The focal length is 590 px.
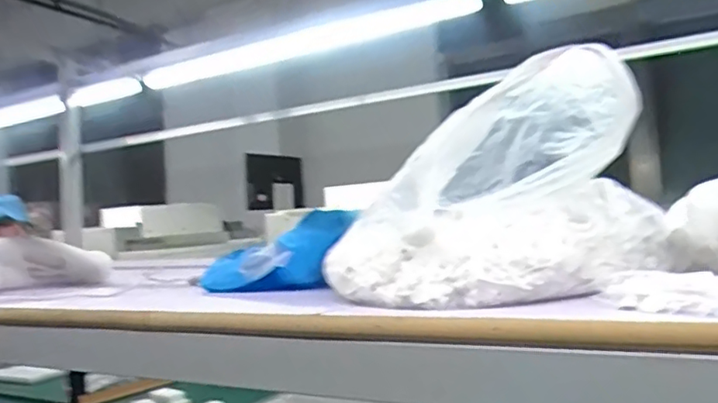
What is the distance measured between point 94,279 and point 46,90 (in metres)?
0.808

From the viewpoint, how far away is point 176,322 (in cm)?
47.7

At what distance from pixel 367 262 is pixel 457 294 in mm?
85

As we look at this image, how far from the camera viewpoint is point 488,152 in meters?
0.597

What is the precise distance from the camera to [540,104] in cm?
56.3

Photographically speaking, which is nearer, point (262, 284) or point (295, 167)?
point (262, 284)

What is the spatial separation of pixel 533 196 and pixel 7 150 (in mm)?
1449

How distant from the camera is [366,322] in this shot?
15.95 inches

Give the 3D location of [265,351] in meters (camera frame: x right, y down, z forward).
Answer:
(-0.267, 0.428, 1.681)

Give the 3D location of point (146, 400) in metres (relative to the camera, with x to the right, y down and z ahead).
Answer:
(-0.635, 0.596, 1.763)

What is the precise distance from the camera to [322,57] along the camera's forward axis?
4.696 feet

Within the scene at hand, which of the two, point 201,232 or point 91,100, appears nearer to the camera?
point 91,100

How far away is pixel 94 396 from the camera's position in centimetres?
176.0

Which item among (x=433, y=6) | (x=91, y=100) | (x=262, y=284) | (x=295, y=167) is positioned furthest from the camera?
(x=295, y=167)

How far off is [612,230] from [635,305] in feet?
0.302

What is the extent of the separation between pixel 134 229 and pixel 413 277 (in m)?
1.936

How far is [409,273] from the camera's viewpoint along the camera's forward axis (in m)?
0.455

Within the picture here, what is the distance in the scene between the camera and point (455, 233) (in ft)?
1.494

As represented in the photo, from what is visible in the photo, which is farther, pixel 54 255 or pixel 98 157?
pixel 98 157

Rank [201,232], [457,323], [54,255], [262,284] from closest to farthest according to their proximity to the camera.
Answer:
1. [457,323]
2. [262,284]
3. [54,255]
4. [201,232]

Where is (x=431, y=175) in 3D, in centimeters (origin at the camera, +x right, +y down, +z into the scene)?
(6.1, -2.2, 49.5)

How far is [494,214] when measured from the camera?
1.532 feet

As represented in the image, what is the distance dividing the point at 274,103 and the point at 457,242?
1.149m
